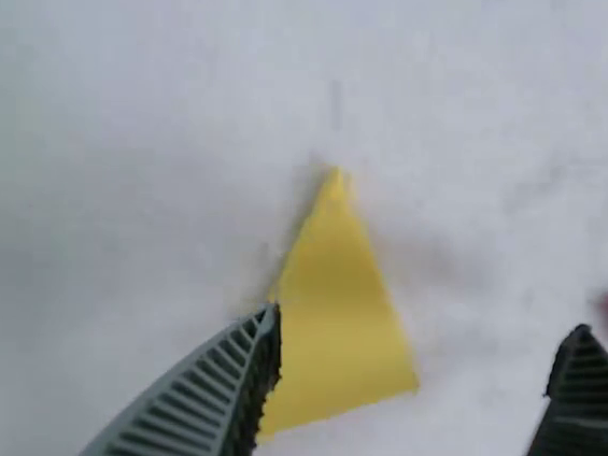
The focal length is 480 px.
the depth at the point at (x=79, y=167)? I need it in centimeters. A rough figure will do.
It's 12cm away.

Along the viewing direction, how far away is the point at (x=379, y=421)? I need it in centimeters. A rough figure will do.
The depth is 15cm.

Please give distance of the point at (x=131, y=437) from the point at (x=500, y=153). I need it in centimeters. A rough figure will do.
~10cm

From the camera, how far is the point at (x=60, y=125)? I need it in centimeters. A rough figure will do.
Maybe 12cm.

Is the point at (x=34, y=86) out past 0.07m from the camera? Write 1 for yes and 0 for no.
1

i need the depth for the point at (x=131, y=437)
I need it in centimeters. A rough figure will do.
Depth: 8cm.

